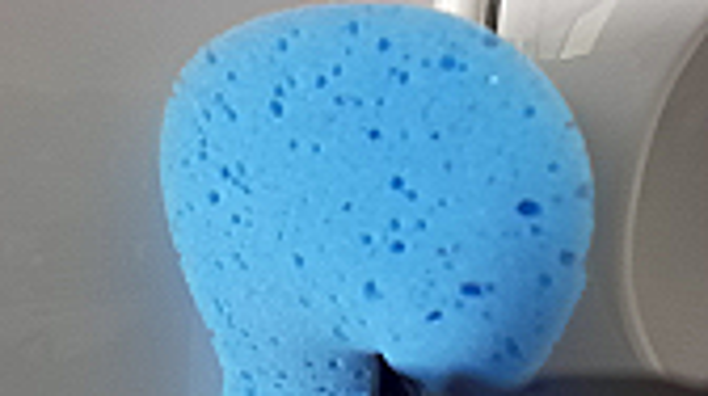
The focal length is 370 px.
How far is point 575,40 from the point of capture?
0.486ft

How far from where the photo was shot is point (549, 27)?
0.494ft

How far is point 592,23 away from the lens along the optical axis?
0.145 m

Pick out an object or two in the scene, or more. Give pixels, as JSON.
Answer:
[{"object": "sponge", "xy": [381, 212]}]

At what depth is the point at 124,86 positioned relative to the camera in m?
0.109

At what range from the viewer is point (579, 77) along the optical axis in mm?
149
